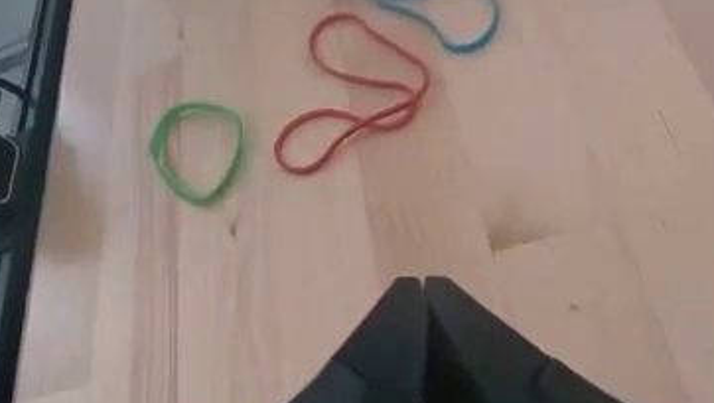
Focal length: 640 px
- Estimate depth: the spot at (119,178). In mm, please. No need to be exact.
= 342
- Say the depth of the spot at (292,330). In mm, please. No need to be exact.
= 260
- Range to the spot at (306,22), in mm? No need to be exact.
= 343
